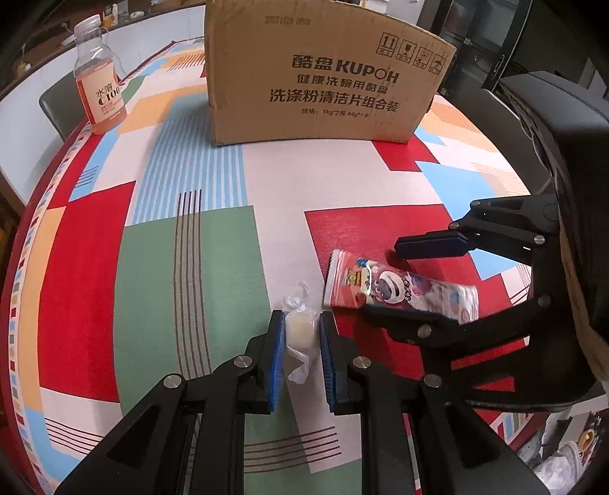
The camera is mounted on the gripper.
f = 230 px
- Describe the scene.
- A table with a colorful patchwork-patterned cover holds a cardboard box with Chinese text, a bottle with an orange label and a red printed packet. Black gripper fingers in the foreground are around a small pale item in a clear twisted wrapper. Another black gripper reaches in from the right beside the packet.
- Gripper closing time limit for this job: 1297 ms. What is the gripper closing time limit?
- 1297 ms
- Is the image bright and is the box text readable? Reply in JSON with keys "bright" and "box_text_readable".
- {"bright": true, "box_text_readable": true}
- Say the depth of point (165, 87).
- Looks like 281 mm.
- From point (488, 208), how far is the candy located at (301, 329)?
- Looks like 143 mm.
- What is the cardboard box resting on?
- The cardboard box is on the table with the colorful patchwork pattern.
- Judging by depth only, is point (279, 352) nearer to the viewer than the candy located at (301, 329)? Answer yes or no.
- Yes
